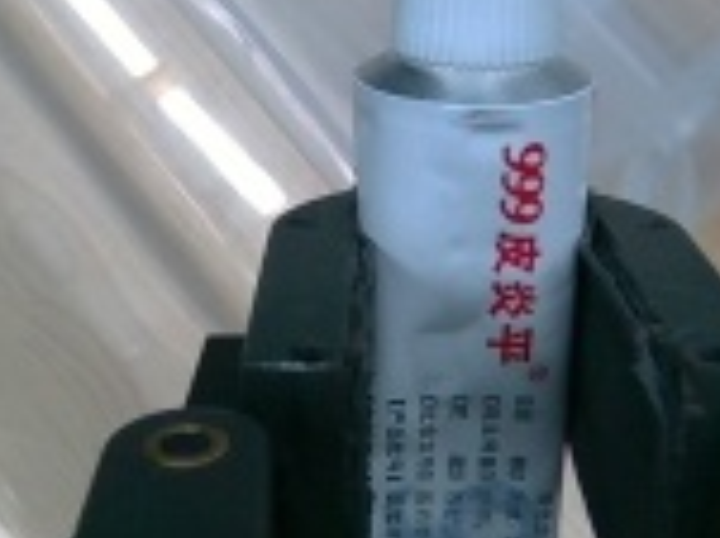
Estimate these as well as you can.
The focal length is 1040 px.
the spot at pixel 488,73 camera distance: 3.6 inches
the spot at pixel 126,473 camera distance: 2.8 inches
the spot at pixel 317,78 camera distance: 12.2 inches
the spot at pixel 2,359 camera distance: 11.2 inches
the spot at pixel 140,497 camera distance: 2.7 inches
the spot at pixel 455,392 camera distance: 3.8 inches
